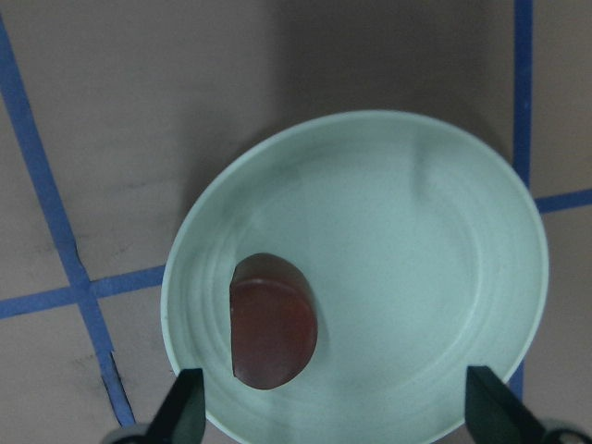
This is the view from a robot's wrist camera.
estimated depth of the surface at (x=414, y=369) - 256 mm
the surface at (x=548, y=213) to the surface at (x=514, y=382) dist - 114 mm
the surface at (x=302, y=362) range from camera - 202 mm
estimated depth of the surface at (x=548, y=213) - 242 mm
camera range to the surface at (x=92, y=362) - 231 mm
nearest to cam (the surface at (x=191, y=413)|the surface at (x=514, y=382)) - the surface at (x=191, y=413)
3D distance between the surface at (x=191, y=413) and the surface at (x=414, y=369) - 166 mm
